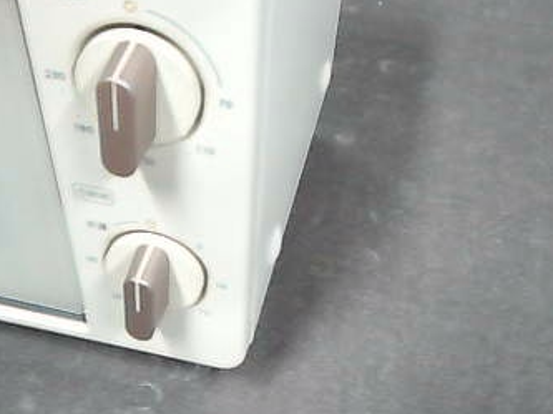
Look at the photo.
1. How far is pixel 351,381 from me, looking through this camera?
31.8 centimetres
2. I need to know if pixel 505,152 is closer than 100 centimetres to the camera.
yes
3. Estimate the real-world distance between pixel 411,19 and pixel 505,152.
14.7 centimetres
